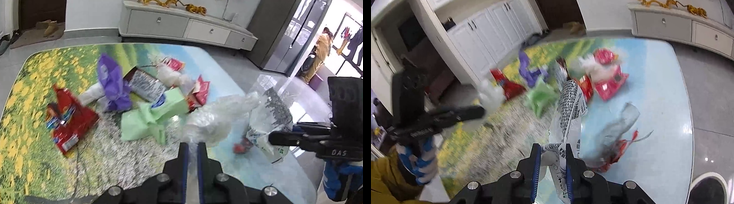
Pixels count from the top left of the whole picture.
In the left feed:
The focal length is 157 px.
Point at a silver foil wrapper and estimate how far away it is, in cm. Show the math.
Position in the image: (147, 86)
Edge pixels: (138, 96), (151, 75)
Size in the image = √((151 − 138)² + (96 − 75)²) = 25 px
Physical size ≈ 4.4 cm
Distance = focal length × physical size ÷ size in the image = 157 × 4.4 ÷ 25 = 27.6 cm
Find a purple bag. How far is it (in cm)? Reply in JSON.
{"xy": [113, 84], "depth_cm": 19.1}
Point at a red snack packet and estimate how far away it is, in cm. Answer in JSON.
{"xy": [69, 123], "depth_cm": 15.5}
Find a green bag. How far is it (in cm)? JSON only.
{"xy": [151, 117], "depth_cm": 21.5}
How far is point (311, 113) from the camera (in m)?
1.828
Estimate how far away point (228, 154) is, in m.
0.254
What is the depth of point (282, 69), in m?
2.348
